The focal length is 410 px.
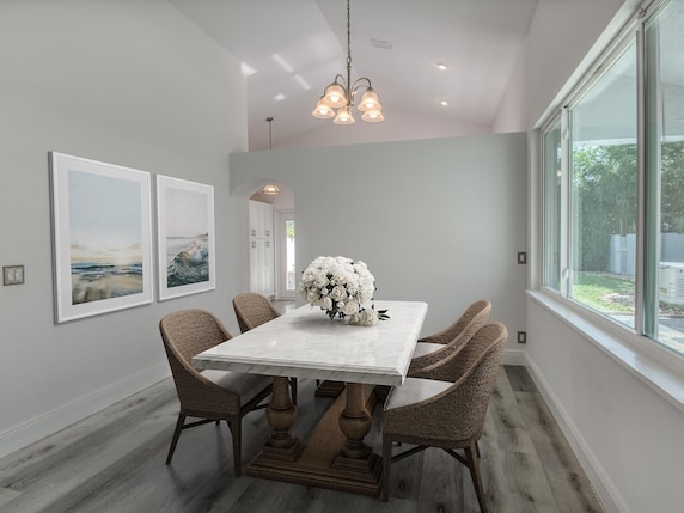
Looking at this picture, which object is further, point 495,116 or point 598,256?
point 495,116

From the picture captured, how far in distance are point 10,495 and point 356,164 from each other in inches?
150

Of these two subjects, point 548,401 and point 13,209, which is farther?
point 548,401

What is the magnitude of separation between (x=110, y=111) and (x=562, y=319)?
3665 millimetres

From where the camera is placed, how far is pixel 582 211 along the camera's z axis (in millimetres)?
2669

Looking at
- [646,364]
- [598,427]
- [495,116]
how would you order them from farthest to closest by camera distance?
[495,116]
[598,427]
[646,364]

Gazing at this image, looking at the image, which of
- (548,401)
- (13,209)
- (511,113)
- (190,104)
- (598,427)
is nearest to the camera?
(598,427)

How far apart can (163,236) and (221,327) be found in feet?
4.72

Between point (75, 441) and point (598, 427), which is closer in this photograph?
point (598, 427)

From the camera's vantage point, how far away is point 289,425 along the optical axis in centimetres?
221

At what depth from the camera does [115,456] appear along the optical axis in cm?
242

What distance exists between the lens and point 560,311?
2.77 m

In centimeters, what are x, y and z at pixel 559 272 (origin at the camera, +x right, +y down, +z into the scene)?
(174, 12, 324)

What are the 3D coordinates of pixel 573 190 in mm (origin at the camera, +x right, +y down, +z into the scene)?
(1666, -474, 2908)

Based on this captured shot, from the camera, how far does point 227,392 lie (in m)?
2.12

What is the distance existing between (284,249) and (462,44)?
570 centimetres

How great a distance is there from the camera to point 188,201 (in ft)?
13.4

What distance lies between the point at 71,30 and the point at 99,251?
1.58 m

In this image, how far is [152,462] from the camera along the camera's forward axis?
233cm

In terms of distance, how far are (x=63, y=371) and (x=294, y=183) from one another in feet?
9.42

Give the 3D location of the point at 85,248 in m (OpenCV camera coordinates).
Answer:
(-1.86, -0.06, 2.97)

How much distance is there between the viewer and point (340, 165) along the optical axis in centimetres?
460

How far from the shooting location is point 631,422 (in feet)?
5.36
